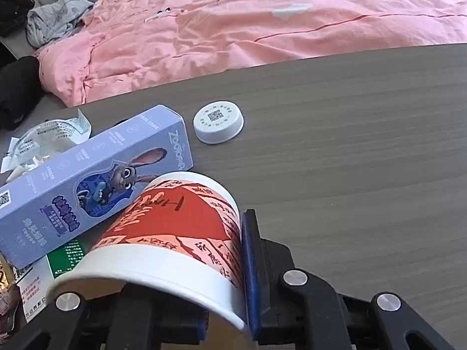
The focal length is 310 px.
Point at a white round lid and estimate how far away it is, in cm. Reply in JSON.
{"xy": [218, 121], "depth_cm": 23.6}
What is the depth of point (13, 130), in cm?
70.6
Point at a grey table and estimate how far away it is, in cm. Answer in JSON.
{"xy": [427, 181], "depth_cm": 16.0}
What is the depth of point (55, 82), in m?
0.616
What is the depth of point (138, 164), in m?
0.189
